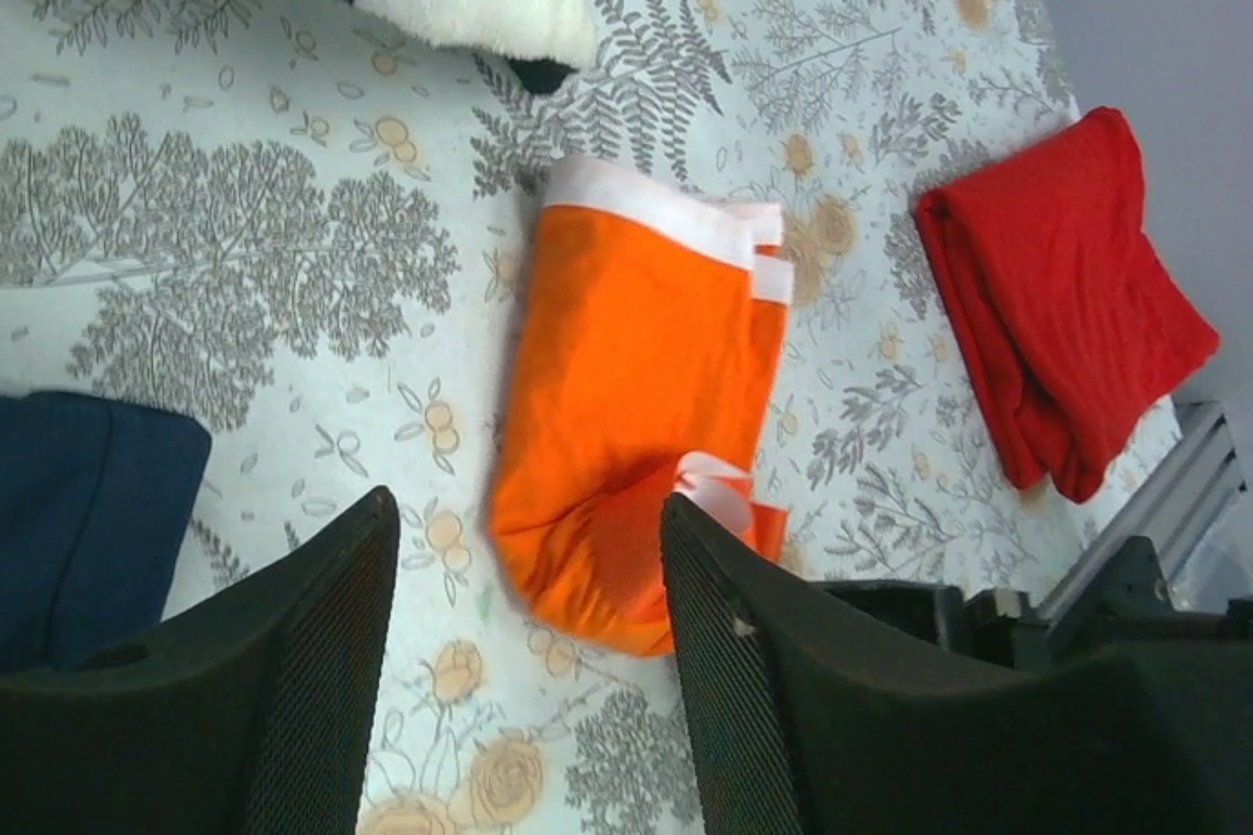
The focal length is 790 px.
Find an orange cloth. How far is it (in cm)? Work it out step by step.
Location: (661, 278)
Edges: (616, 647), (688, 197)
Size in pixels = √((688 − 616)² + (647 − 197)²) = 456 px
Actual size ≈ 15.5 cm
Depth = focal length × actual size / size in pixels = 790 × 15.5 / 456 = 26.9 cm
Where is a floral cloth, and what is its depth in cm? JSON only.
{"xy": [194, 201], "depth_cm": 22.2}
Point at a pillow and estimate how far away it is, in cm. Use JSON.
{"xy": [504, 6], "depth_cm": 19.2}
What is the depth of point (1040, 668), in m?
0.232
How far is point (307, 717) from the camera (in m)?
0.092
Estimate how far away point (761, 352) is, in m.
0.305
